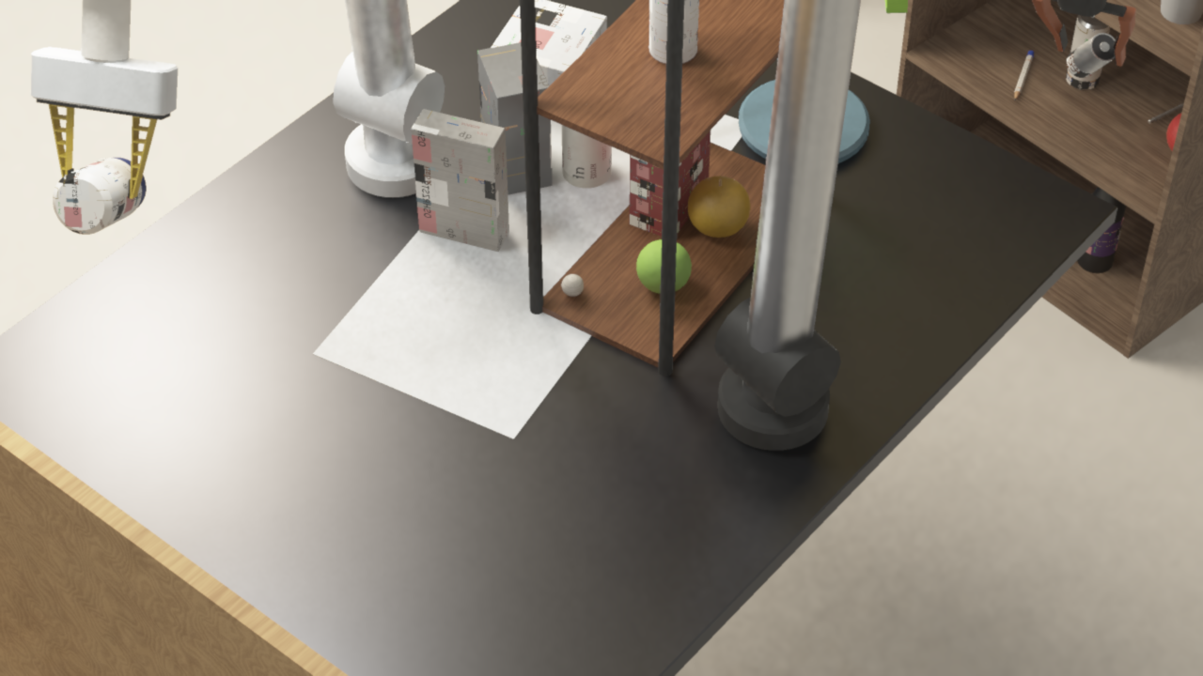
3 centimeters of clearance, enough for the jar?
no
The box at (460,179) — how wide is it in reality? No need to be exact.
roughly 11 centimeters
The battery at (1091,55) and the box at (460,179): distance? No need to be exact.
roughly 74 centimeters
